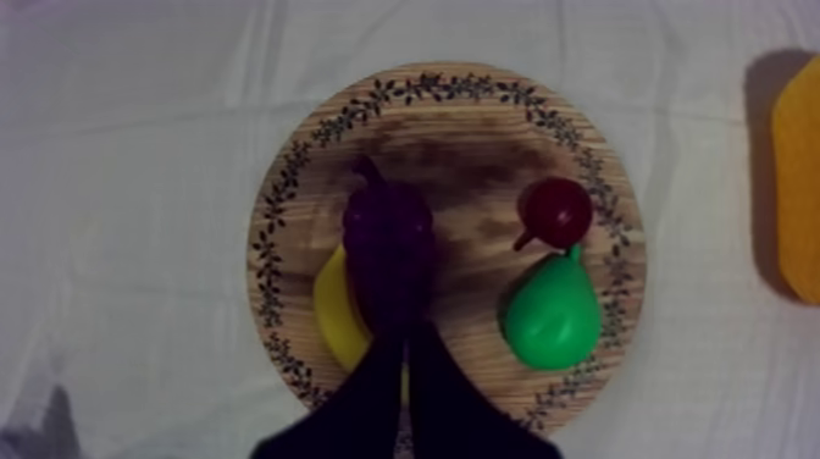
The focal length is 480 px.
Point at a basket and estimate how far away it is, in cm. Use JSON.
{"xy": [798, 183], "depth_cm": 27.3}
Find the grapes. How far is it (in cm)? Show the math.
Position in the image: (386, 238)
Edges: (344, 250), (435, 238)
Apparent size = sqrt((435 - 344)^2 + (250 - 238)^2) = 92 px
Real size: about 6.2 cm
Distance from the camera = focal length * real size / apparent size = 480 * 6.2 / 92 = 32.3 cm
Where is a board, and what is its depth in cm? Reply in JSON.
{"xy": [470, 160], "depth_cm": 35.0}
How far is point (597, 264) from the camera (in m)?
0.328
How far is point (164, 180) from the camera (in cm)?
38.7
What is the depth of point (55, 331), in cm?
39.9
